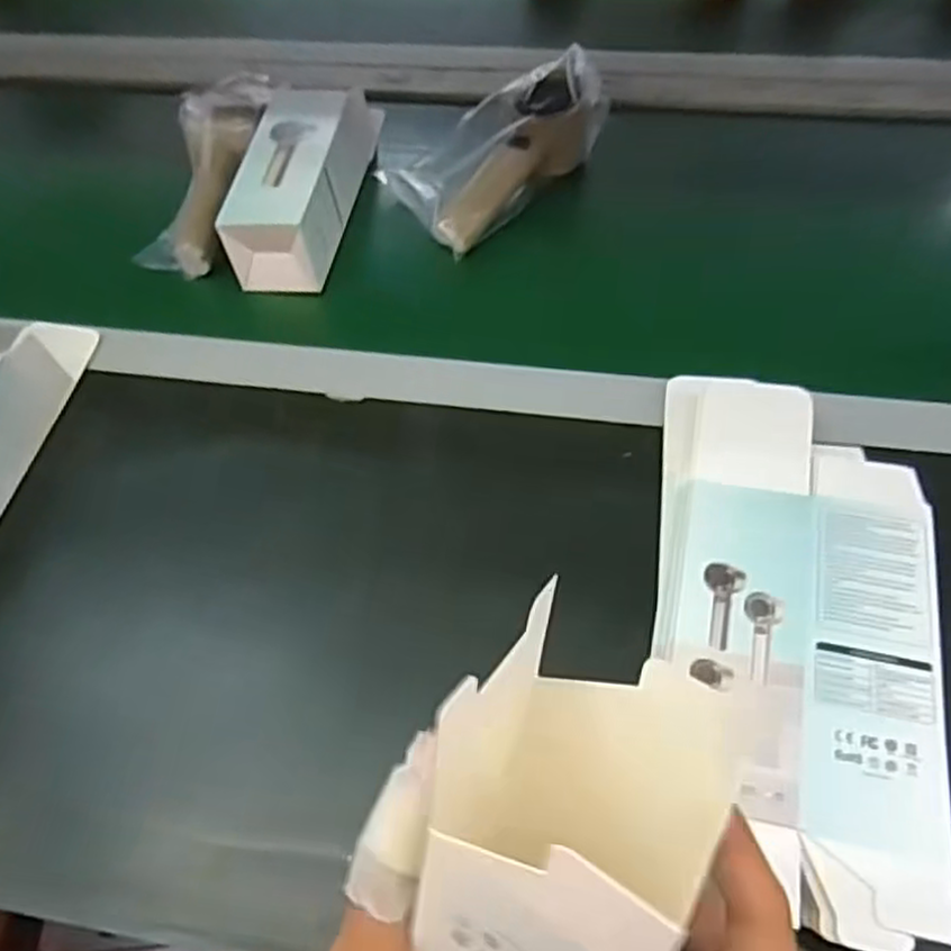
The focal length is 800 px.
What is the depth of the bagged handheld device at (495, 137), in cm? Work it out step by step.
Edges: (415, 216), (601, 76)
Actual span ≈ 17.4 cm
Span in pixels = √((601 - 415)² + (216 - 76)²) = 233 px
Depth = focal length × actual span / span in pixels = 800 × 17.4 / 233 = 59.7 cm
